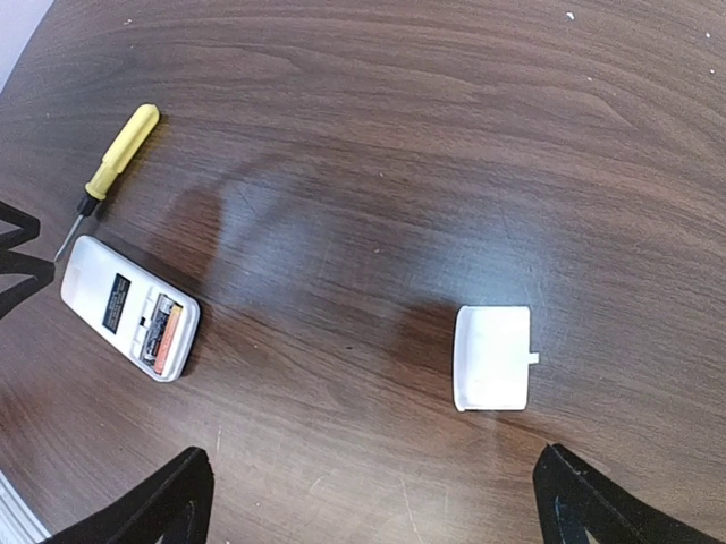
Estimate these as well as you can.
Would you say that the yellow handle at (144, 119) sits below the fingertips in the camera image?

no

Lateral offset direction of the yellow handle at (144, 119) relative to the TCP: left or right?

left

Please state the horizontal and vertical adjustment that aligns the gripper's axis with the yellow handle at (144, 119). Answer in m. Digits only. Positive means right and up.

[-0.167, 0.094]

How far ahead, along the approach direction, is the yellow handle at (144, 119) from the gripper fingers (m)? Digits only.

0.197

